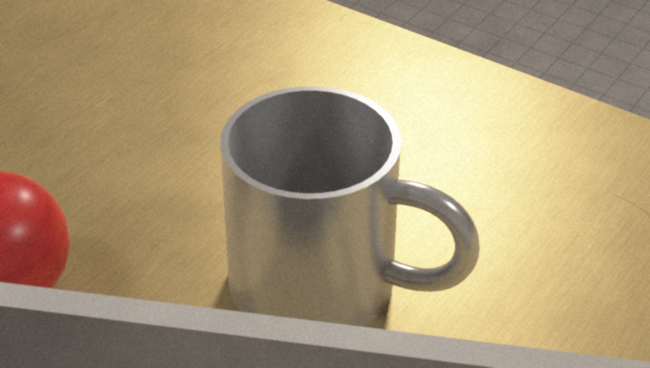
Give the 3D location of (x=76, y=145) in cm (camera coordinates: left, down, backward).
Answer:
(12.0, -1.9, -62.3)

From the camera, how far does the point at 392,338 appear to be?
1.401 ft

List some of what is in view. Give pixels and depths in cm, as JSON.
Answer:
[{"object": "mug", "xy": [330, 231], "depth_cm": 48.9}]

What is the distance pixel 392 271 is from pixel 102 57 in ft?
0.766

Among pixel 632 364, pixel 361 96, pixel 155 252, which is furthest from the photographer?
pixel 155 252

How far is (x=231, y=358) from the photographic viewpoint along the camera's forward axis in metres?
0.436

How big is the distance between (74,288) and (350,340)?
0.553 ft

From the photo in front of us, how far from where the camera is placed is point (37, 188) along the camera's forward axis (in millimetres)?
525

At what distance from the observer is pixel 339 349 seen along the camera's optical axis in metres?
0.424

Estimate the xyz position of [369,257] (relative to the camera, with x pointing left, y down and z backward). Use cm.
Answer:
(-1.8, 2.9, -51.0)

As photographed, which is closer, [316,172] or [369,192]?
[369,192]

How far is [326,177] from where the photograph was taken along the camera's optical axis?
0.558 m

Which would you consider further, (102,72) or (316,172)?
(102,72)

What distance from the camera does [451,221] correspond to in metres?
0.494

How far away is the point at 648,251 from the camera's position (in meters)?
0.568

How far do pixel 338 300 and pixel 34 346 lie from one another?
4.95 inches

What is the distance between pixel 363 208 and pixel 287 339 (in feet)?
0.263

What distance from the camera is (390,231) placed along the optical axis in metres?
0.516
